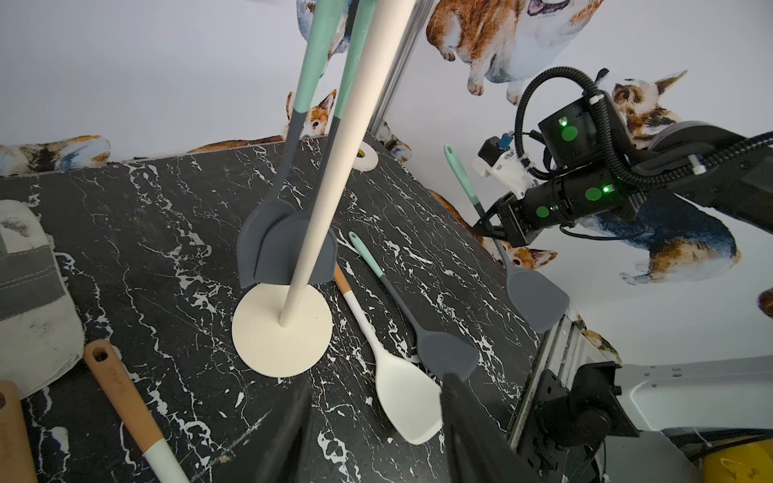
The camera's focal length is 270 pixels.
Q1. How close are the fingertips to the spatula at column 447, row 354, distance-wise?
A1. 398mm

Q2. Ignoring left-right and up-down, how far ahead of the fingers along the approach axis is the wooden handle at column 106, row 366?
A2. 127mm

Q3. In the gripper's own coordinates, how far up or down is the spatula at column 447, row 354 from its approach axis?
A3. 282mm down

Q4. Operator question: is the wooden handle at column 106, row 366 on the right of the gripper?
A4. no

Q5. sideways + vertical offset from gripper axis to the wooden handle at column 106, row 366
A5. 278mm to the left; 148mm down

